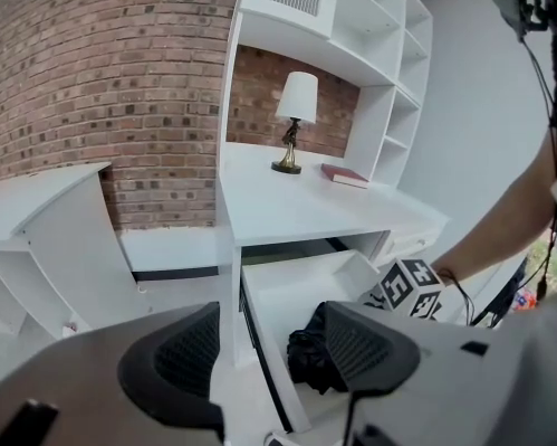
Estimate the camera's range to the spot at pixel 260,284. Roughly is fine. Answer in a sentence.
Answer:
The spot at pixel 260,284 has a depth from the camera of 15 in.
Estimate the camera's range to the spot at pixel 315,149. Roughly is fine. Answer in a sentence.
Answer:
The spot at pixel 315,149 has a depth from the camera of 37 in.
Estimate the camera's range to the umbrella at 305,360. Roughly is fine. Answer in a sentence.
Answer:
The umbrella at 305,360 has a depth from the camera of 9 in.
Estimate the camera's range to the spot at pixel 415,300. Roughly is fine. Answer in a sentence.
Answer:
The spot at pixel 415,300 has a depth from the camera of 7 in.
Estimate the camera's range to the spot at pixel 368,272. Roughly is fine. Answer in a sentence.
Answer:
The spot at pixel 368,272 has a depth from the camera of 17 in.
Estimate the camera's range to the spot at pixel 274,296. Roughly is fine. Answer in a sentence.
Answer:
The spot at pixel 274,296 has a depth from the camera of 16 in.
